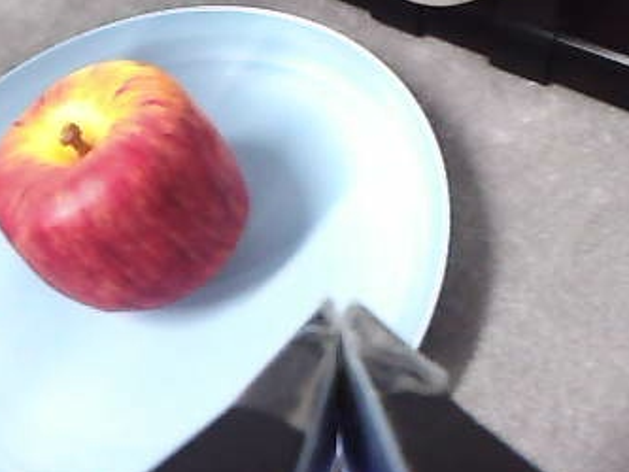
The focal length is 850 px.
1. what is distance of the plate near (327, 184) to the camera
[centimetres] Reply in plain English.
Depth: 29.5 cm.
2. What's the depth of the spot at pixel (533, 391) in this frame? [centimetres] Reply in plain English.
Roughly 24.9 cm from the viewpoint.
3. how far away is the spot at pixel (199, 170) from the camera in this shot
[centimetres] Reply in plain English.
Approximately 24.2 cm.
4. I'd like the distance from the camera to the spot at pixel (580, 287). [centimetres] Reply in plain English.
Looks like 26.1 cm.
5. From where this photo was taken, how far away is the spot at pixel (50, 123)? [centimetres] Reply in plain English.
It's roughly 25.0 cm from the lens.
6. Would you say the spot at pixel (437, 48) lies more than 60 cm from where the camera is?
nope
7. So how far away from us is the spot at pixel (342, 116) in this picture? [centimetres] Reply in plain English.
Roughly 30.2 cm from the viewpoint.
8. depth from camera for the spot at pixel (99, 471)
[centimetres] Reply in plain English.
I'd say 26.1 cm.
